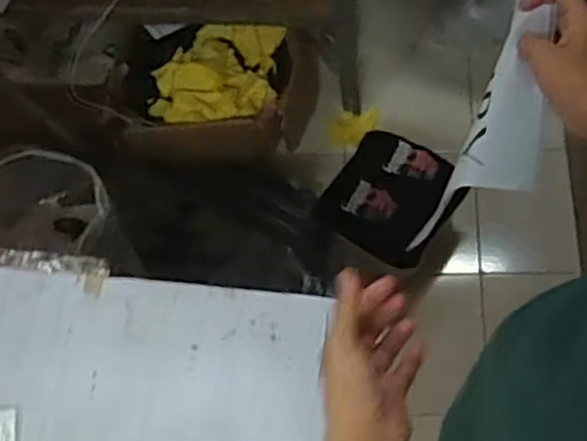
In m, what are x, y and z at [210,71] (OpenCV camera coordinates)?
(-0.179, -0.323, 1.599)

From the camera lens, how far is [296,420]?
67.9cm

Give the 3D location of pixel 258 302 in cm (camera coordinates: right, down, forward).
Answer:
(-3.5, 8.2, 73.0)

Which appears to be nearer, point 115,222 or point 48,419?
point 48,419

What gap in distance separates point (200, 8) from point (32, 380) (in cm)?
89.0

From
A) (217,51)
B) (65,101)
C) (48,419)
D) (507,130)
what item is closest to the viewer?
(507,130)

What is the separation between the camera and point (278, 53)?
163.2cm

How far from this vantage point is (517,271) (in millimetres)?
1492

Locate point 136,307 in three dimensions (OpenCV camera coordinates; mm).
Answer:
(-157, 87, 740)

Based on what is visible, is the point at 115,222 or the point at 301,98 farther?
the point at 301,98

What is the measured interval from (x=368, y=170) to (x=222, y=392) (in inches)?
31.96

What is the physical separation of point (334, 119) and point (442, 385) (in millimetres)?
648

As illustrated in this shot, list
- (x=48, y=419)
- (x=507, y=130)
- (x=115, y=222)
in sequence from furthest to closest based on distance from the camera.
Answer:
(x=115, y=222), (x=48, y=419), (x=507, y=130)

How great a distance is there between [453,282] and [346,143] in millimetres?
419

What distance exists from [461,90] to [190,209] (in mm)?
727

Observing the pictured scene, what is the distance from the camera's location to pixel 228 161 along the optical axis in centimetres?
157.4

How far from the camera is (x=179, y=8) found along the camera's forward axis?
1.409 meters

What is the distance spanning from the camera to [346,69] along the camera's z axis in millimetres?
1673

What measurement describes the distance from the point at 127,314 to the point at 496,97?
16.33 inches

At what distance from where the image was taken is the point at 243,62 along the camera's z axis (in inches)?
65.44

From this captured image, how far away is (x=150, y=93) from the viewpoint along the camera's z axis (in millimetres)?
1634

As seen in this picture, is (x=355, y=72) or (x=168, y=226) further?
(x=355, y=72)

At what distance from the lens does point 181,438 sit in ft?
2.244
